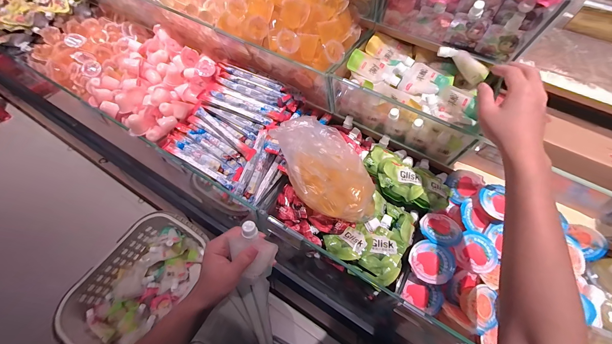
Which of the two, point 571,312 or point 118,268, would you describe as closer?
point 571,312

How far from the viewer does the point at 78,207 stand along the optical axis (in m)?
1.416

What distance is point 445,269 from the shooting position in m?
0.454

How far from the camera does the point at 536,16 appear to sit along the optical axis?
449 millimetres

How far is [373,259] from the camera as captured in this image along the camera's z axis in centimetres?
47.9

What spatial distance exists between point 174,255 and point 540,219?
2.992 feet

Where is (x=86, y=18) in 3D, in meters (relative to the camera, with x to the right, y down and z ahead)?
(-0.689, -0.480, 0.809)

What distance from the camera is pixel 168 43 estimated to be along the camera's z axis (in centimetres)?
69.6

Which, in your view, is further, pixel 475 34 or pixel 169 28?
pixel 169 28

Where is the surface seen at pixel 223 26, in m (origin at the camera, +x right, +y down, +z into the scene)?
(-0.184, -0.327, 0.578)

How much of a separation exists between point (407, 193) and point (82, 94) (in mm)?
855

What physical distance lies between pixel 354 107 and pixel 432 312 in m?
0.436

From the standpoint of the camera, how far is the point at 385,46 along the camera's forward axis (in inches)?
23.98

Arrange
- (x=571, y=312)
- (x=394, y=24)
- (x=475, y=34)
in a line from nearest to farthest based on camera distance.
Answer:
(x=571, y=312) < (x=475, y=34) < (x=394, y=24)

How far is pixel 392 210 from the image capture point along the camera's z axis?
541 mm

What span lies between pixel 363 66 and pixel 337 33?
3.72 inches

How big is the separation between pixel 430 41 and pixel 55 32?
1052 mm

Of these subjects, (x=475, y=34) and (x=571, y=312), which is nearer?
(x=571, y=312)

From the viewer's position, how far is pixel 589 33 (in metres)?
0.403

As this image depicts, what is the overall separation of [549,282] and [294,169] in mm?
368

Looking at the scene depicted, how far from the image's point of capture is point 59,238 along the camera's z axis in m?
1.355

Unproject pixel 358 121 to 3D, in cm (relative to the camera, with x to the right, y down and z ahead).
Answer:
(13.0, -12.5, 64.0)

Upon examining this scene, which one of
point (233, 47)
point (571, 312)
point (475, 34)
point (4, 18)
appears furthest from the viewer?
point (4, 18)
